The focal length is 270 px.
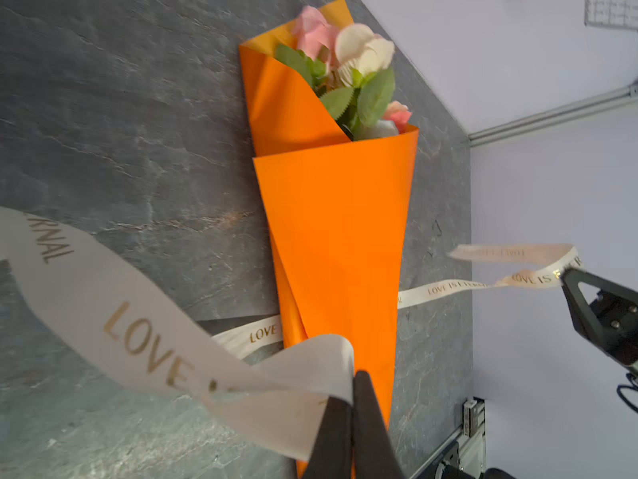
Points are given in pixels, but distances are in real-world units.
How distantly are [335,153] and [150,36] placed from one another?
0.168m

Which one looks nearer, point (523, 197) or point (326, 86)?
point (326, 86)

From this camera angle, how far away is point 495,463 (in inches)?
26.96

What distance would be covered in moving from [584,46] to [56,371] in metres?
0.841

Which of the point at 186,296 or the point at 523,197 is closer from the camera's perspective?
the point at 186,296

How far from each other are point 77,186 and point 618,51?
847 millimetres

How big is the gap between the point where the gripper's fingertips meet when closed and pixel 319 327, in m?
0.173

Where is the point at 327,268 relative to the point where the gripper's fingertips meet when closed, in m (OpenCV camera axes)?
(0.001, -0.023, 0.180)

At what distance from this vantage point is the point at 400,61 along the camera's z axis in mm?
491

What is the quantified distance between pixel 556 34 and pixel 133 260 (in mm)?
725

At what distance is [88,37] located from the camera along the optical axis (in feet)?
0.654

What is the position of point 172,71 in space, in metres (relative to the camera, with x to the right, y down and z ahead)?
(-0.118, -0.129, 0.233)

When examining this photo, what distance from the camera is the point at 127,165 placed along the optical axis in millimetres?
210

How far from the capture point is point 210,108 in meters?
0.251

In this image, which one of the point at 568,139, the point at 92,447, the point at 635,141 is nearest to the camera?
the point at 92,447

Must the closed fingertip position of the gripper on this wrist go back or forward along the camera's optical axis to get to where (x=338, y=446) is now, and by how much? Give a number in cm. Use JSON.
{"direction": "back", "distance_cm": 3.1}

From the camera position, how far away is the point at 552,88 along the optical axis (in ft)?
1.862

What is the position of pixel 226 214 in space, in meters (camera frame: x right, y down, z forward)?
(-0.083, -0.022, 0.256)

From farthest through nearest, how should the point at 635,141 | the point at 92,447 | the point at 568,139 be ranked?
the point at 568,139 > the point at 635,141 > the point at 92,447

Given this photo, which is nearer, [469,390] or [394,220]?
[394,220]

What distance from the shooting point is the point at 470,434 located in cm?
59.4

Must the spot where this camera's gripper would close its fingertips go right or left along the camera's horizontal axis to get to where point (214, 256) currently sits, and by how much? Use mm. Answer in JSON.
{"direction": "left", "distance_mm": 99}

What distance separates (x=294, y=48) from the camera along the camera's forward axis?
11.92 inches

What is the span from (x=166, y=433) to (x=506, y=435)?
2.738 ft

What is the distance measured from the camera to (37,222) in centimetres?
18.0

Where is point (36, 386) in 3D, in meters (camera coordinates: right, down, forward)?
(-0.163, 0.080, 0.177)

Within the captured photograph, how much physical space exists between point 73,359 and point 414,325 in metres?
0.443
